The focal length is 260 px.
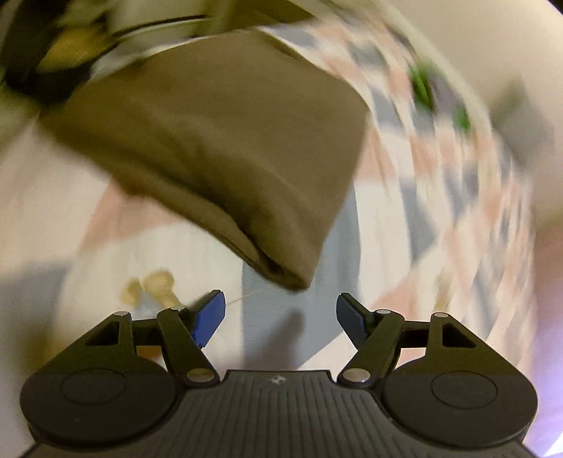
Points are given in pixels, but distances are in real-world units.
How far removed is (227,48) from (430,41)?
1.212 m

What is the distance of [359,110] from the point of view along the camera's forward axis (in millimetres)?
348

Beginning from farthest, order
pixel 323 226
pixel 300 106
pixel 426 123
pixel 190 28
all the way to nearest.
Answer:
pixel 190 28 → pixel 426 123 → pixel 300 106 → pixel 323 226

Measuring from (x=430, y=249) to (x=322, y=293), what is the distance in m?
0.242

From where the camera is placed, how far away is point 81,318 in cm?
11.1

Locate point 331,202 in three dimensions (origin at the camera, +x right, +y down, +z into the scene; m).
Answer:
(0.050, -0.027, 0.242)

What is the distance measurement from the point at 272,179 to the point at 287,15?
1544 millimetres

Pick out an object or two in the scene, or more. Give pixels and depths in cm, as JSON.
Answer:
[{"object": "tan folded garment", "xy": [218, 141], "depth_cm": 19.9}, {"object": "patchwork quilt", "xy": [440, 176], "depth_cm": 51.8}]

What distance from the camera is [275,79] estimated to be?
11.22 inches

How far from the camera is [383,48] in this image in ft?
2.036

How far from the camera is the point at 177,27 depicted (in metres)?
1.137

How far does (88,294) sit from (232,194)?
4.81 inches

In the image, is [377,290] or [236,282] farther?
[377,290]

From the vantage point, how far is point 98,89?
163 mm

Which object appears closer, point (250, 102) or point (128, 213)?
point (128, 213)

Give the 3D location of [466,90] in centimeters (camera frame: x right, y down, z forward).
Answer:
(94.4, -70.7, 91.4)

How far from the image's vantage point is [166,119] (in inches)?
7.30

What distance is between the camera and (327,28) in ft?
1.975
